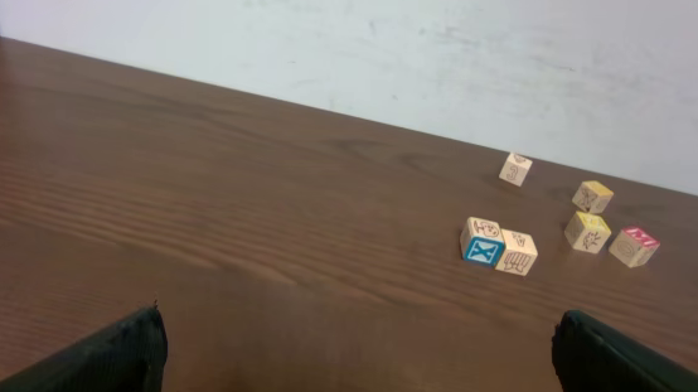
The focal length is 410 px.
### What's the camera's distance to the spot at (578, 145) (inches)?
~23.6 in

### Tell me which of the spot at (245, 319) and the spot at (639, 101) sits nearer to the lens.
the spot at (245, 319)

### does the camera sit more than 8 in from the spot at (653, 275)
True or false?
true

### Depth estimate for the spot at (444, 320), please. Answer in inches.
~12.6 in

